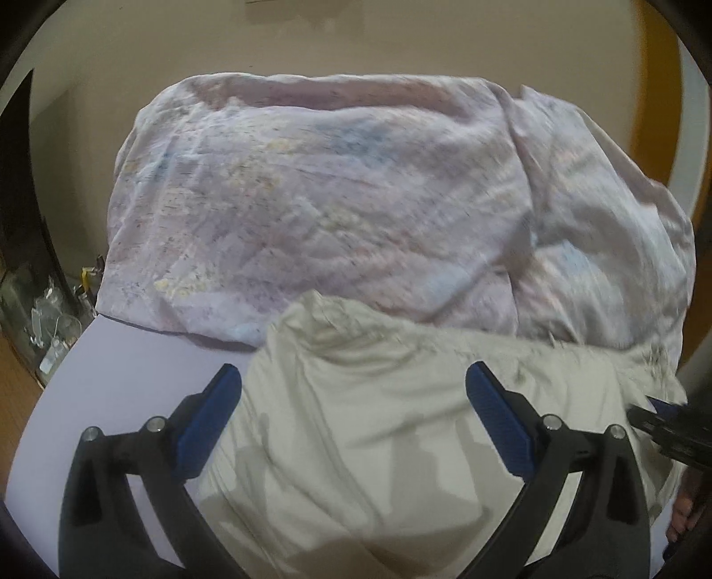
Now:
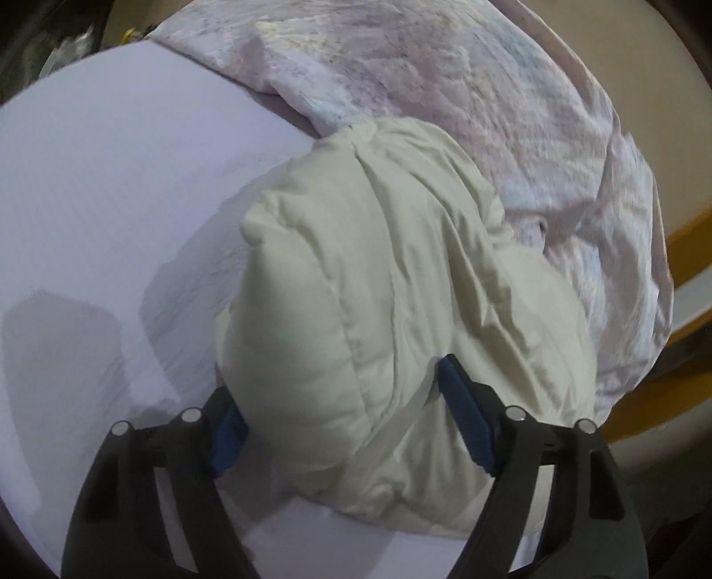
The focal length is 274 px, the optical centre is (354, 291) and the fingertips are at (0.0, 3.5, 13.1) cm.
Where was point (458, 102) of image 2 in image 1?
[331, 254]
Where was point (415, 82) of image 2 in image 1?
[288, 262]
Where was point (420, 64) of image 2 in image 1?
[279, 244]
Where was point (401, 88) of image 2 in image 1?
[283, 276]
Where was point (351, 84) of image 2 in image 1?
[248, 296]
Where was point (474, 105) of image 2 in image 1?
[346, 244]
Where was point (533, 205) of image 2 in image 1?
[467, 279]
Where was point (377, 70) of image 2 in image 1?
[255, 272]
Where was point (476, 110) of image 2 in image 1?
[351, 247]
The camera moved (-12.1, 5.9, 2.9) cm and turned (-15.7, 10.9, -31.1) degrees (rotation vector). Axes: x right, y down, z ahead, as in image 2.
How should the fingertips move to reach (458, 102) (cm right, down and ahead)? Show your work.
Same point in image 1: (331, 254)
Lens distortion: too large to triangulate
Depth by eye ≈ 19.4 cm
Right of the camera ≈ 9.5 cm
Down from the camera ≈ -17.2 cm
Offset = (right, down, depth) − fingertips = (9.5, -17.2, 19.4) − (0.0, 3.5, 13.1) = (9.5, -20.7, 6.3) cm
Is that point where the fingertips would close? no
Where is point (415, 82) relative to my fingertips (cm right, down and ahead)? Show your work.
Same point in image 1: (288, 262)
Lens distortion: too large to triangulate
Depth by eye ≈ 19.1 cm
Right of the camera ≈ 5.5 cm
Down from the camera ≈ -18.9 cm
Offset = (right, down, depth) − fingertips = (5.5, -18.9, 19.1) − (0.0, 3.5, 13.1) = (5.5, -22.4, 6.0) cm
Is that point where the fingertips would close? no
